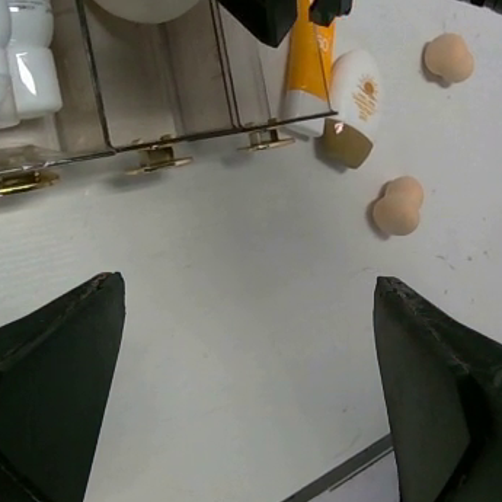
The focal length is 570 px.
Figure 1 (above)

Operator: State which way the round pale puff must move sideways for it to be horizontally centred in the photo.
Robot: left
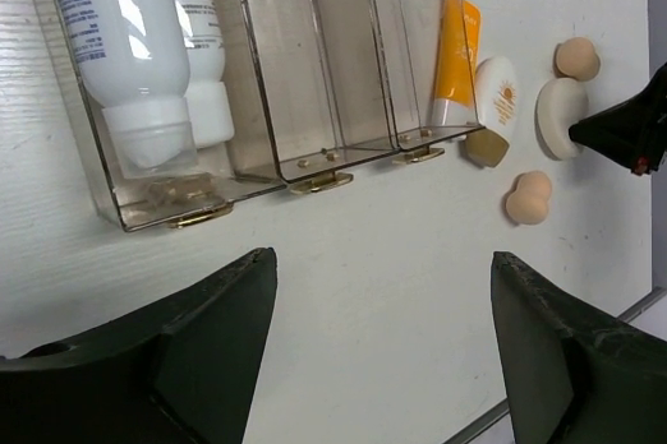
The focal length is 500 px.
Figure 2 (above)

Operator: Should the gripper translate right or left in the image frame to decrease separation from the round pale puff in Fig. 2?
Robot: right
